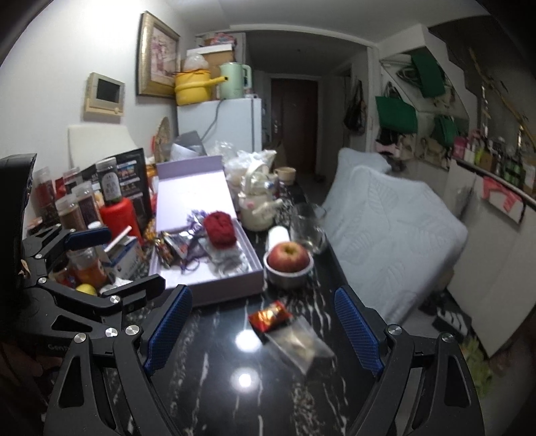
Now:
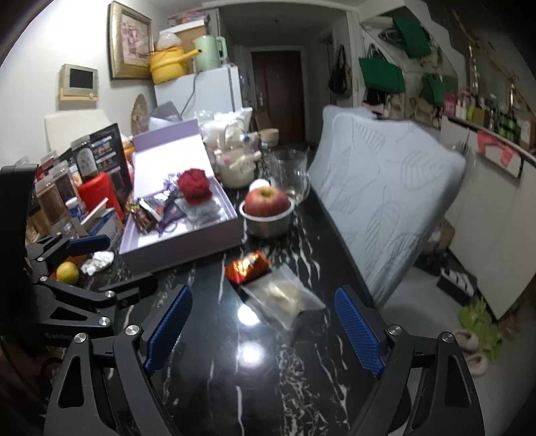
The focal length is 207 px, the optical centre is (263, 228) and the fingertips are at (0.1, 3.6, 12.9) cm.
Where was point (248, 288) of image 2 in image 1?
[270, 336]
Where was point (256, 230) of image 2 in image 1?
[276, 281]
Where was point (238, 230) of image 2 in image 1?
[260, 279]
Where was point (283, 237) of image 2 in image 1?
[300, 289]
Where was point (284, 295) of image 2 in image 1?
[301, 343]
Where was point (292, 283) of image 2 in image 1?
[308, 333]
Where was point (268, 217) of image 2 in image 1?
[290, 273]
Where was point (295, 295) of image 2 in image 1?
[310, 344]
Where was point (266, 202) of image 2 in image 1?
[290, 259]
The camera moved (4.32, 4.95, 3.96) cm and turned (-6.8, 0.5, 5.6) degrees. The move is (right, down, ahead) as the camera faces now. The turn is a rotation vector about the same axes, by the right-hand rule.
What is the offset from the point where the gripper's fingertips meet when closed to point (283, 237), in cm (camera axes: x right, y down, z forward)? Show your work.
Match in image 1: (300, 289)
Lens distortion: too large to triangulate
Depth ≈ 37.4 cm
Right of the camera = (x - centre x) * depth / focal length = (283 - 263) * 37.4 / 207 = 3.6 cm
Down from the camera = (y - centre y) * depth / focal length = (237 - 228) * 37.4 / 207 = 1.6 cm
From the fingertips = (right, down, depth) - fingertips = (3.6, 1.6, 37.4) - (0.1, 3.6, 12.9) = (3.5, -2.0, 24.5) cm
Would closing now pinch that exact spot? no
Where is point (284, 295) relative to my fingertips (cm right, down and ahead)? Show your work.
Match in image 1: (301, 343)
Lens distortion: too large to triangulate
Depth ≈ 25.2 cm
Right of the camera ≈ 2.7 cm
Down from the camera ≈ 8.4 cm
From the fingertips = (right, down, depth) - fingertips = (2.7, 8.4, 25.2) - (0.1, 3.6, 12.9) = (2.6, 4.8, 12.3) cm
Would closing now pinch that exact spot? no
